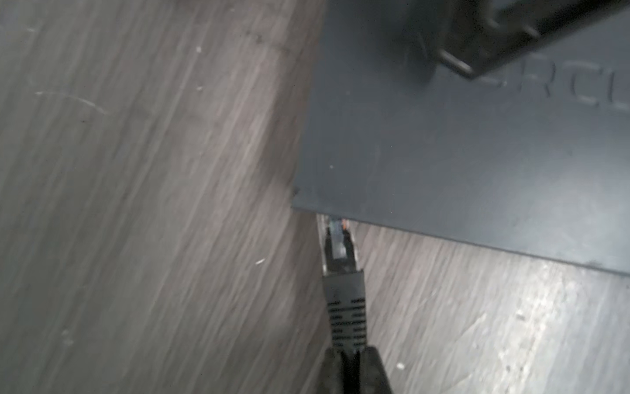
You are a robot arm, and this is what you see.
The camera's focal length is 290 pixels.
Q: 4 centimetres: is the switch at (510, 165) farther than that from the camera? Answer yes or no.
A: Yes.
Q: The spot at pixel (613, 311) — depth?
A: 9.6 centimetres.
Q: From this vantage point, how far off is the spot at pixel (484, 191)?
A: 8.5 centimetres.
Q: What is the depth value of the table at (102, 219)?
A: 12.2 centimetres.
